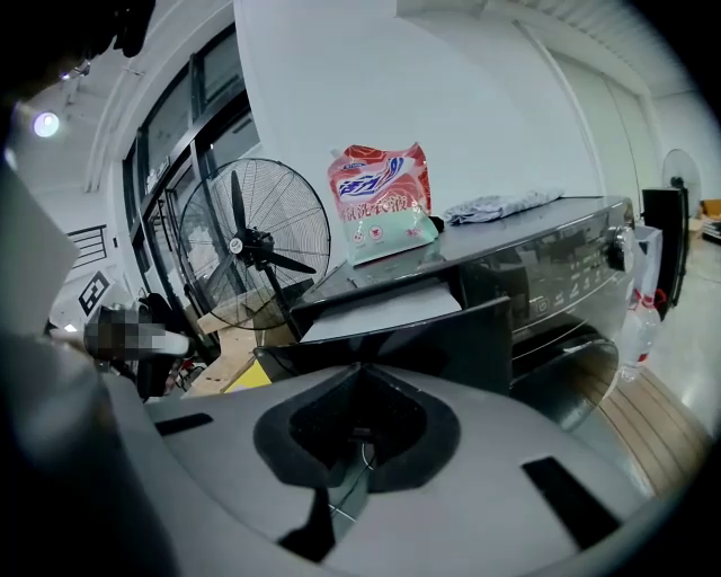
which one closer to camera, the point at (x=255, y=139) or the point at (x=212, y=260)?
the point at (x=255, y=139)
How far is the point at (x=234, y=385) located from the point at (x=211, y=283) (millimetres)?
479 mm
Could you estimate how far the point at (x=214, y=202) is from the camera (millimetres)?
1261 mm
